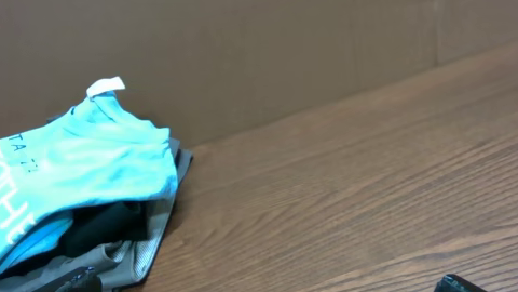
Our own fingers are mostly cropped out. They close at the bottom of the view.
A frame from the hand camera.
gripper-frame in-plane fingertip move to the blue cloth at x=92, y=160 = 20 cm to the left and 10 cm down
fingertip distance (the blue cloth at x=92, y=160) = 35 cm
